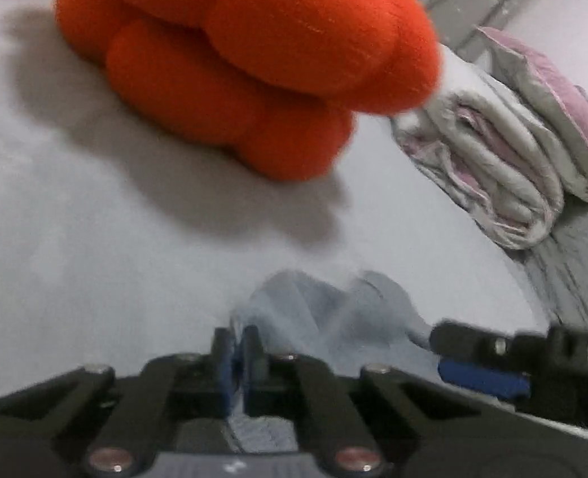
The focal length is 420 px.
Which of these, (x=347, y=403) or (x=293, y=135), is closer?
(x=347, y=403)

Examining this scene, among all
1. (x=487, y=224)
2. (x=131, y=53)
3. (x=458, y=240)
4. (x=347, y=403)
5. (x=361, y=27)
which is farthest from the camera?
(x=487, y=224)

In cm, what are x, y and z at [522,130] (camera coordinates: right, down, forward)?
(54.6, -25.1, 87.9)

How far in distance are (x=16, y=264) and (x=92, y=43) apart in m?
0.219

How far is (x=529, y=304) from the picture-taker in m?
0.855

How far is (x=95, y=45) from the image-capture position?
0.962ft

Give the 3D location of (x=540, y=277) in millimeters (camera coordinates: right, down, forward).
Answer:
(657, 100, 987)

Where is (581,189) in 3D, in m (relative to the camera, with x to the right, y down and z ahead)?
(0.807, -0.135, 0.981)

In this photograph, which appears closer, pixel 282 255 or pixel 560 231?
pixel 282 255

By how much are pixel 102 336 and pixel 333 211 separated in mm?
305

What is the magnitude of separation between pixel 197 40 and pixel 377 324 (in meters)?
0.250

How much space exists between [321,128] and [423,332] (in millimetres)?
205

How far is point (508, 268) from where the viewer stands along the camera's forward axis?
93.9 centimetres

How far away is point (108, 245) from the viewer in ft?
0.699

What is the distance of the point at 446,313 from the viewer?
474mm

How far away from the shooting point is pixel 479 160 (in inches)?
36.14

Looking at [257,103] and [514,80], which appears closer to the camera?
[257,103]

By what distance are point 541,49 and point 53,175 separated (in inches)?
83.89

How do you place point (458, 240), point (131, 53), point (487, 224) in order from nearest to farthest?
point (131, 53), point (458, 240), point (487, 224)

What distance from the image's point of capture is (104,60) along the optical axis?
303mm

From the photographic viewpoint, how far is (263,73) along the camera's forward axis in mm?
271

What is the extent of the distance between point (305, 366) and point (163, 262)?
0.507 ft

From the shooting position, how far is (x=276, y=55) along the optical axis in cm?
25.0
